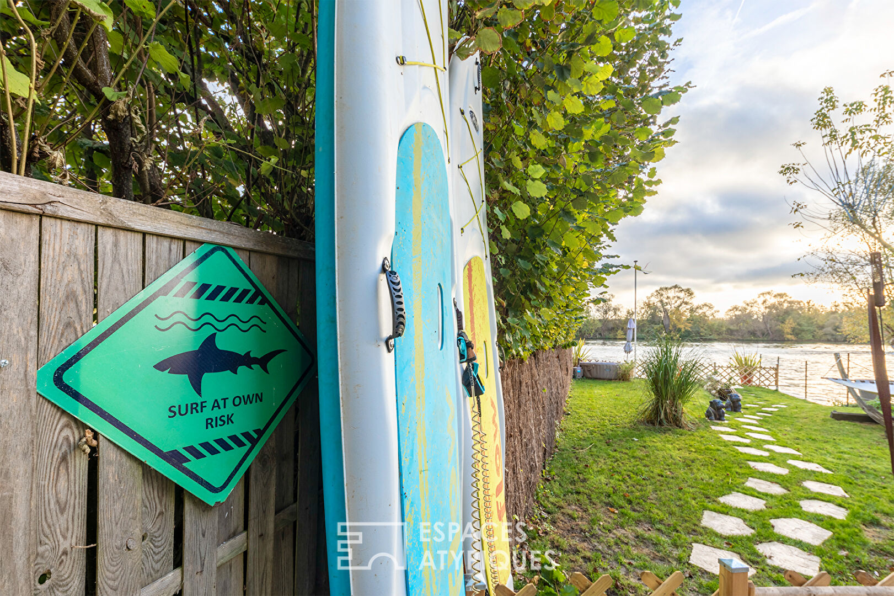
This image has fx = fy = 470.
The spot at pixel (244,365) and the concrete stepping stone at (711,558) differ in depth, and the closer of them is the spot at pixel (244,365).
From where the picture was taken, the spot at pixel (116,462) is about 0.87 meters away.
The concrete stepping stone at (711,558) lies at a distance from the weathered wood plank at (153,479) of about 3.19 meters.
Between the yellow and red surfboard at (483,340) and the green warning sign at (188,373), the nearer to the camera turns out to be the green warning sign.
